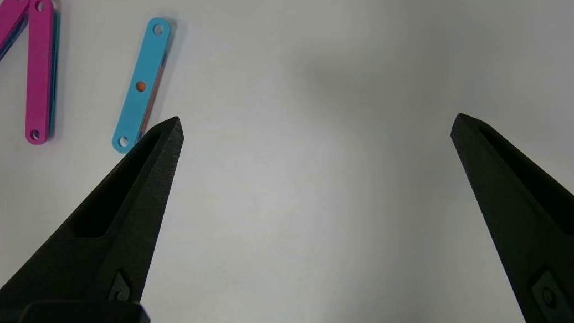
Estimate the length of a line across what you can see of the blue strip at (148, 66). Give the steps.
Real size ≈ 11.9 cm
Edges: (122, 152), (163, 19)
Apparent size = √((163 − 122)² + (152 − 19)²) = 139 px
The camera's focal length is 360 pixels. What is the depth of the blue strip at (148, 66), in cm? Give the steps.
Depth = focal length × real size ÷ apparent size = 360 × 11.9 ÷ 139 = 30.8 cm
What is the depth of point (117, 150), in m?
0.31
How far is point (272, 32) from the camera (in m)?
0.31
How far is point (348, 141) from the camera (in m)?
0.31
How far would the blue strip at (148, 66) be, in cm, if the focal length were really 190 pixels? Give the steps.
Depth = focal length × real size ÷ apparent size = 190 × 11.9 ÷ 139 = 16.3 cm
